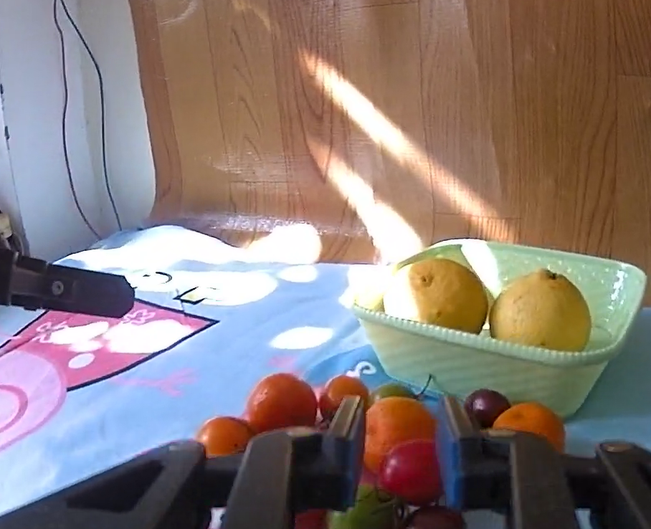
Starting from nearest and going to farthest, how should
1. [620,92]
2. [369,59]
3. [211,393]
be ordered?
[211,393]
[620,92]
[369,59]

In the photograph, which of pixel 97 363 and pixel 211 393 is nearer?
pixel 211 393

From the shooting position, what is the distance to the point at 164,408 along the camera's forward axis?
0.33m

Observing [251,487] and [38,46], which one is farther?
[38,46]

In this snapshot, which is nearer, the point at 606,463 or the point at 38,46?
the point at 606,463

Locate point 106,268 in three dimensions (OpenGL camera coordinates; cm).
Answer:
(-26.0, -0.3, -59.7)

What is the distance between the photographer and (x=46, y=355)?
0.41m

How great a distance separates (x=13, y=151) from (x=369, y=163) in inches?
20.88

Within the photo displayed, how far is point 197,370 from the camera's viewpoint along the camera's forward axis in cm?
37.1

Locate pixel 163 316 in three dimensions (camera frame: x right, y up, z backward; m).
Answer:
(-0.147, -0.045, -0.467)

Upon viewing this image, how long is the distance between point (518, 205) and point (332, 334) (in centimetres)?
22.3

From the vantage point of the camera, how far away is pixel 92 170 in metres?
0.79

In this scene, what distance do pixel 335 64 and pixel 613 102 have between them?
0.28 metres

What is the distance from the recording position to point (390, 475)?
21.1 centimetres

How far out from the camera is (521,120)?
1.457 feet

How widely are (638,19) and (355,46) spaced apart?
0.894ft

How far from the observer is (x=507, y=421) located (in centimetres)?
24.1

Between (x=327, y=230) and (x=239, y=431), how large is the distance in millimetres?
363

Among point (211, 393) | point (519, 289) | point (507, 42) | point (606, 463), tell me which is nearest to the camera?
point (606, 463)

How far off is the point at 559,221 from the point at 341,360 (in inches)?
10.00

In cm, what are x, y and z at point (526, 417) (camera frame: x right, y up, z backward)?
(9.5, -7.4, -23.6)

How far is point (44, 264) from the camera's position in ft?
0.62

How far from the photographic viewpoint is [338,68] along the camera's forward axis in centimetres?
52.9
